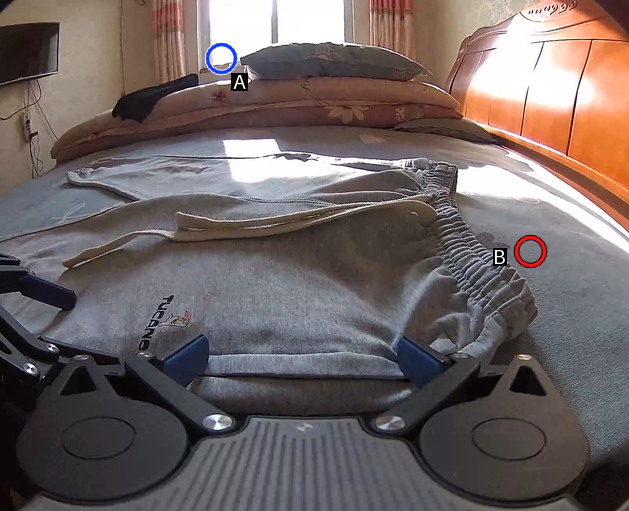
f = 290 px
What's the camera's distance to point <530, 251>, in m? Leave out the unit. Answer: 0.234
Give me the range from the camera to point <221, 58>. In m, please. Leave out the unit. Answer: 2.208
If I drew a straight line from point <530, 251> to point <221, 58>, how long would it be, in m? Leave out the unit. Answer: 3.027
